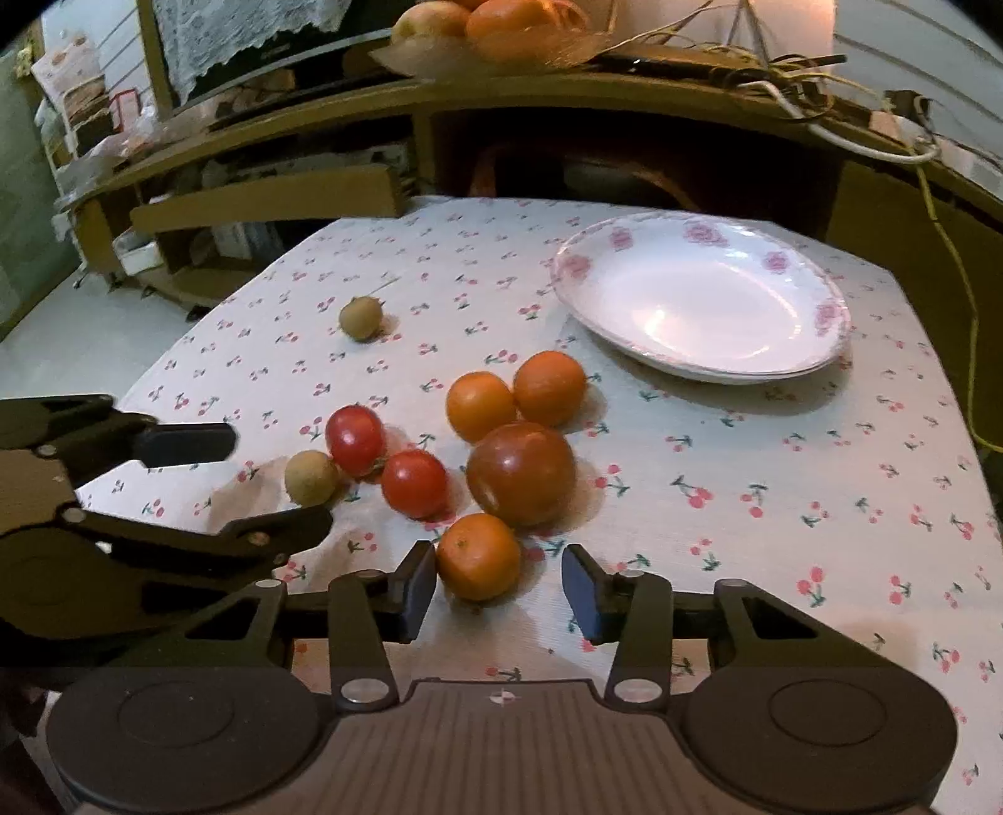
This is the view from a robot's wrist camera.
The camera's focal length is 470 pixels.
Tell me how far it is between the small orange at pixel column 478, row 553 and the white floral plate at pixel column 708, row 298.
Estimated: 0.215m.
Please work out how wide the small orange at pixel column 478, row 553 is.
About 0.029m, judging by the image.
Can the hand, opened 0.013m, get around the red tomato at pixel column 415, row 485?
No.
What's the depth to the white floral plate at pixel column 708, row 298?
It's 0.261m away.
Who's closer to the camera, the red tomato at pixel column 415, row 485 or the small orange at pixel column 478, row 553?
The nearer one is the small orange.
